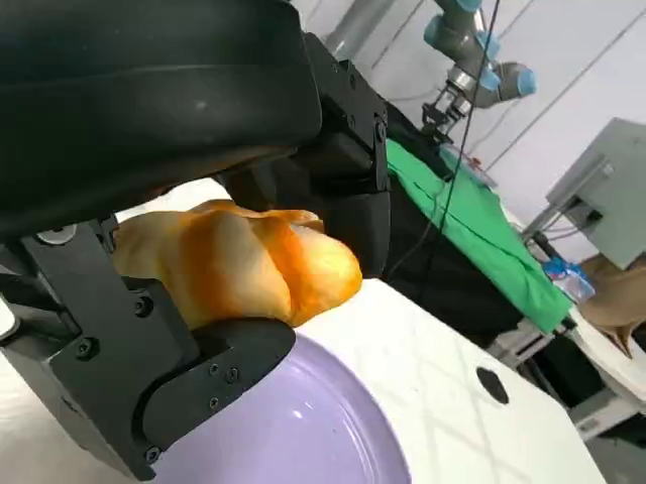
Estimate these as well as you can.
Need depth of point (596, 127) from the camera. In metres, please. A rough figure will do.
Along the camera's viewing axis, point (596, 127) is 1.84 m out.
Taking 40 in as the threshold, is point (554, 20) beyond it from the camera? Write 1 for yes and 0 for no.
1
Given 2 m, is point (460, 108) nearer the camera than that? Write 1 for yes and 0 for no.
1
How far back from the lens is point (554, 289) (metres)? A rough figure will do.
The camera sees point (554, 289) at a depth of 0.78 m.
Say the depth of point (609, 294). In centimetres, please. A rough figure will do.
Looking through the camera, point (609, 294) is about 104 cm away.
